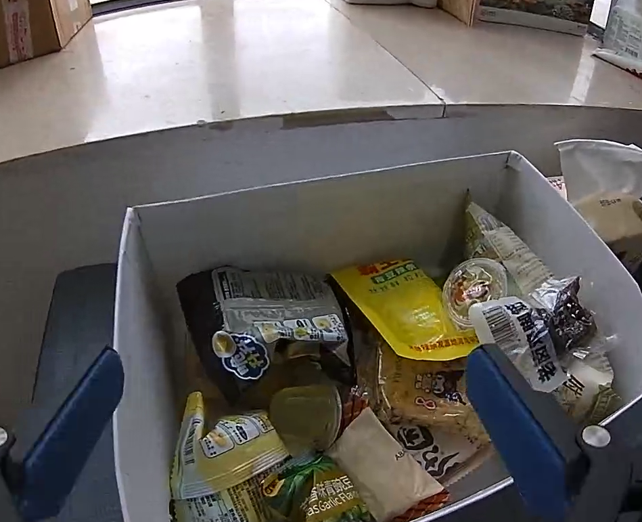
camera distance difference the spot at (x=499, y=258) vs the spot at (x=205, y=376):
3.9 centimeters
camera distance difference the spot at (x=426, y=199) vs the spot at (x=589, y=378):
9.6 centimeters
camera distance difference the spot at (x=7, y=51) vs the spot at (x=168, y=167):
11.8 centimeters
